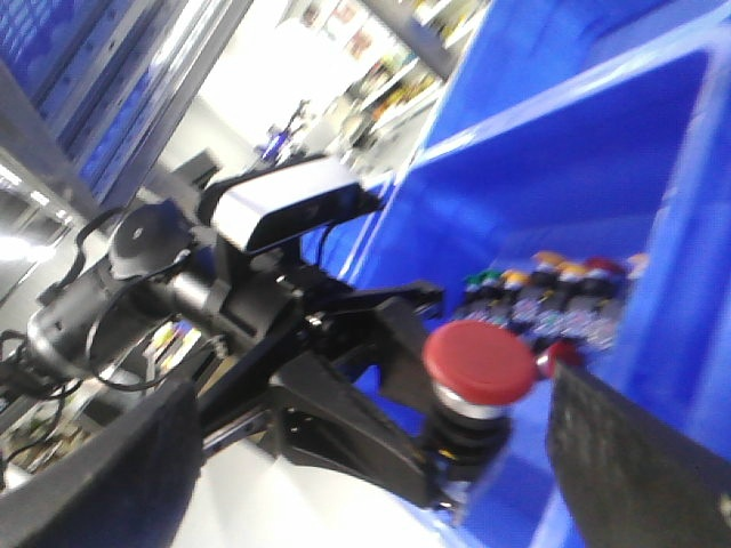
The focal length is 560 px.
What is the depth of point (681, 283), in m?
0.274
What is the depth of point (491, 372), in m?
0.188
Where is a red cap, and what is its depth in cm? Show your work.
Pixel: (475, 359)
Edge pixels: (429, 336), (530, 387)
Span in pixels = √((530 − 429)² + (387 − 336)²) = 113 px
Physical span ≈ 3.8 cm
Depth = focal length × physical span / span in pixels = 560 × 3.8 / 113 = 18.8 cm
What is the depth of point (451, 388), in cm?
18.6
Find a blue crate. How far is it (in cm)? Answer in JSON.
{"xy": [608, 164], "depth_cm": 47.7}
